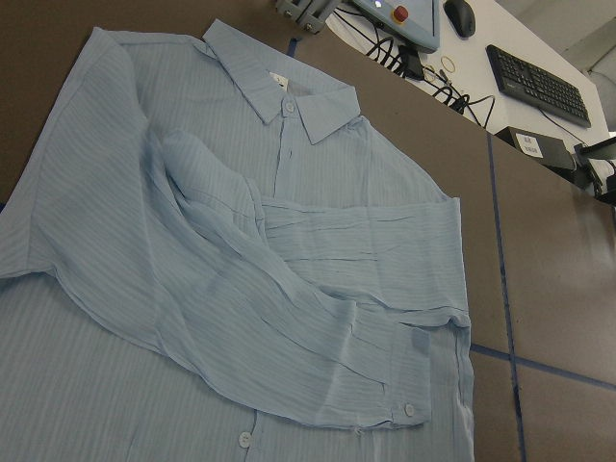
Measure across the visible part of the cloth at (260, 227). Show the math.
Real size ≈ 51.1 cm
Edge pixels: (47, 122), (467, 330)
Size in pixels = √((467 - 47)² + (330 - 122)²) = 469 px
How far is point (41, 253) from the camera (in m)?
0.34
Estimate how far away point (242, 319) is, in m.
0.41
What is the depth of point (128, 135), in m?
0.42
